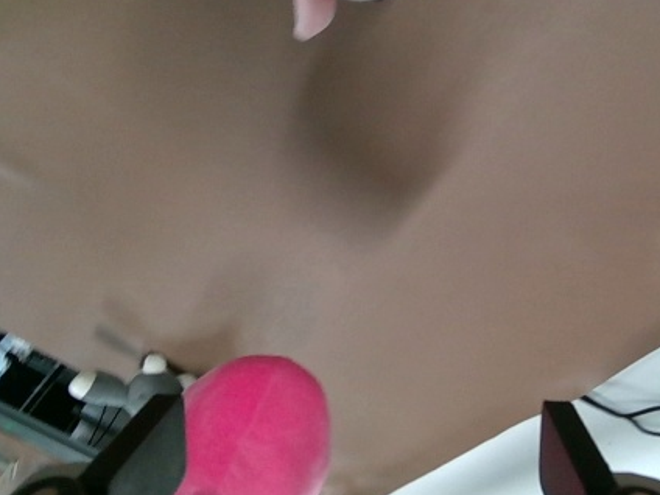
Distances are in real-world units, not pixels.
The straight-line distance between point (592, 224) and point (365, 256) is 11.2 inches.
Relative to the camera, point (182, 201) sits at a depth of 32.7 inches.
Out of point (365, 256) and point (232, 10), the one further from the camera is point (365, 256).
